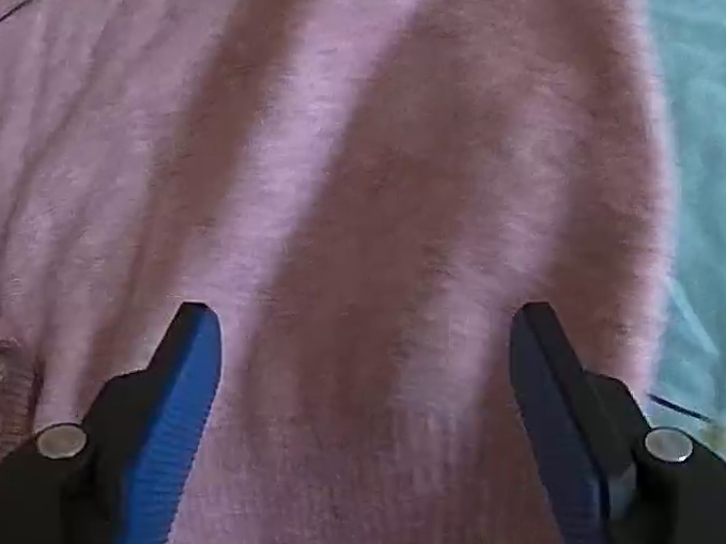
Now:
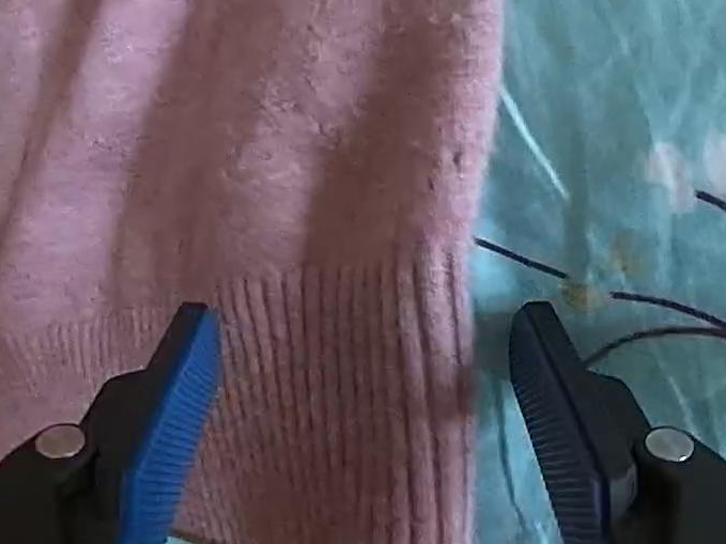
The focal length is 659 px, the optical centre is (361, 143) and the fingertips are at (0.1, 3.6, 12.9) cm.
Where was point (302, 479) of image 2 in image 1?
out of view
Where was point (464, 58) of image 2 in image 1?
[647, 246]
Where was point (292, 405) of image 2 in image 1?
[460, 523]
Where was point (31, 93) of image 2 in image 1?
[140, 198]
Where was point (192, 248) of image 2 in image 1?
[353, 379]
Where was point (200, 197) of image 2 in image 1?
[363, 334]
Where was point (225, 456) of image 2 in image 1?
out of view
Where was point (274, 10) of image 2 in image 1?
[454, 174]
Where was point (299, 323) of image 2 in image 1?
[474, 453]
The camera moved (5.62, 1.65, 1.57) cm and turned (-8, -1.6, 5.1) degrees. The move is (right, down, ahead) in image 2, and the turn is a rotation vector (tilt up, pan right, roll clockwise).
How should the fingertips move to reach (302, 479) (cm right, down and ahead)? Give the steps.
In image 1: out of view, so can't triangulate
Depth: about 13.8 cm
Right of the camera: about -1.4 cm
Down from the camera: about 7.8 cm
From the fingertips = (right, down, depth) - fingertips = (-1.4, 7.8, 13.8) - (0.1, 3.6, 12.9) = (-1.5, 4.2, 0.9) cm
Between the fingers? no
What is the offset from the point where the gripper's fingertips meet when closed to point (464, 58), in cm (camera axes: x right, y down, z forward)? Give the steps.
In image 1: (647, 246)
Lens distortion: too large to triangulate
Depth: about 13.3 cm
Right of the camera = (x - centre x) * depth / focal length = (464 - 361) * 13.3 / 659 = 2.1 cm
Down from the camera = (y - centre y) * depth / focal length = (58 - 143) * 13.3 / 659 = -1.7 cm
From the fingertips = (right, down, depth) - fingertips = (2.1, -1.7, 13.3) - (0.1, 3.6, 12.9) = (2.0, -5.3, 0.4) cm
Between the fingers? no
